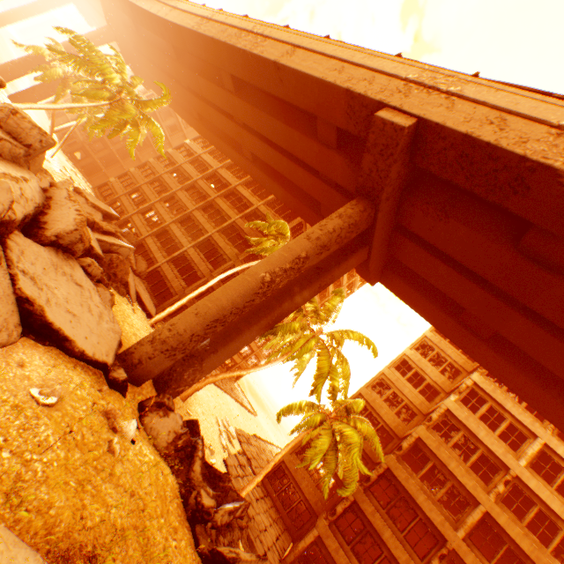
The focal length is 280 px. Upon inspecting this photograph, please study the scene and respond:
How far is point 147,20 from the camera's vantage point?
28.9 m

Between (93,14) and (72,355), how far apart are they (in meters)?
66.2

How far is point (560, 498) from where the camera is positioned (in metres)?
17.0

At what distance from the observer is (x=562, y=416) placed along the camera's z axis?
13.6 m

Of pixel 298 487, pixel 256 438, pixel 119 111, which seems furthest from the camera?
pixel 256 438

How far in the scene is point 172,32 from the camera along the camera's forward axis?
2548cm

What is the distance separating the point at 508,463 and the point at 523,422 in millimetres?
2955

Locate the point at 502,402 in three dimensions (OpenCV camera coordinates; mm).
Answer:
(15656, 8531, 20000)

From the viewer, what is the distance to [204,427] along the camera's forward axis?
17234mm

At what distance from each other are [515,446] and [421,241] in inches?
761

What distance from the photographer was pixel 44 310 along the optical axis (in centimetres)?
768

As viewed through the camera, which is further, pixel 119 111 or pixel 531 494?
pixel 119 111

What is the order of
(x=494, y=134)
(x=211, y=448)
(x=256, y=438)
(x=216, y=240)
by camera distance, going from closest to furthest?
(x=494, y=134) → (x=211, y=448) → (x=216, y=240) → (x=256, y=438)

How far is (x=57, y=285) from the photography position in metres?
8.76

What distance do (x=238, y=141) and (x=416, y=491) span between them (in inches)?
1231

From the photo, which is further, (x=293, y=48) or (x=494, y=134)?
(x=293, y=48)

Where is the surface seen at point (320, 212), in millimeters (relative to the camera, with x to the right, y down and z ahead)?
(3080, -5558, 22656)

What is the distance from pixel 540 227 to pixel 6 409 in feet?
51.8

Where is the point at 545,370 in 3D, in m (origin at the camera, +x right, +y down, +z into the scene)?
(13.10, 4.41, 14.05)

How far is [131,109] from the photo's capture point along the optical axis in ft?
68.1

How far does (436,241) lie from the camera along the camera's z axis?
13867mm

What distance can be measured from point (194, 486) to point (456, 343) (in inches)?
629

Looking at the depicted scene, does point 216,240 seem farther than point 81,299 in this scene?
Yes
